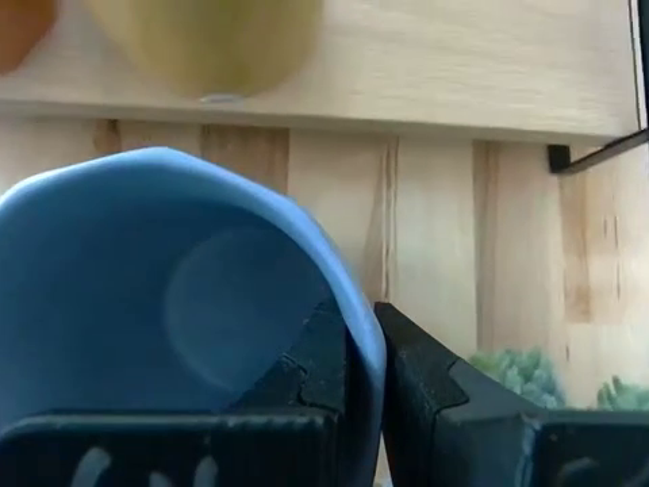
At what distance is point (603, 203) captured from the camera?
0.693 ft

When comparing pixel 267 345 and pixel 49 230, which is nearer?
pixel 49 230

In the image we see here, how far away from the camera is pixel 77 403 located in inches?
4.21

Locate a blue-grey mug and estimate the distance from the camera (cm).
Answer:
(145,311), 12.9 cm

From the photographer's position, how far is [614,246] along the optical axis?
0.209 metres

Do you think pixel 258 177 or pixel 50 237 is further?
pixel 258 177

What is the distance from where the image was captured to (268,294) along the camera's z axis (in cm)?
13.5

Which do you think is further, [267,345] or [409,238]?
[409,238]

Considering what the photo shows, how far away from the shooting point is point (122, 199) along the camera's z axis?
0.304 ft

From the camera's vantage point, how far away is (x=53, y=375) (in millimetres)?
102

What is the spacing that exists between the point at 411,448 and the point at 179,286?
90mm

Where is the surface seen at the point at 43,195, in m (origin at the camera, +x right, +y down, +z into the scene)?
(-0.053, -0.009, 0.081)

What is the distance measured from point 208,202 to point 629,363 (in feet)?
0.676

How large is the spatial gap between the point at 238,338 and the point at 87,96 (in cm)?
10.0

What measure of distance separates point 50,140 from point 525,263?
220mm

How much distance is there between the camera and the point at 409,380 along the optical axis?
0.228 ft

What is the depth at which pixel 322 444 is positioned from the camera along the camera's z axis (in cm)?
3.6

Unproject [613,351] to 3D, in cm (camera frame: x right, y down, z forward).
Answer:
(13.4, 5.0, 20.2)
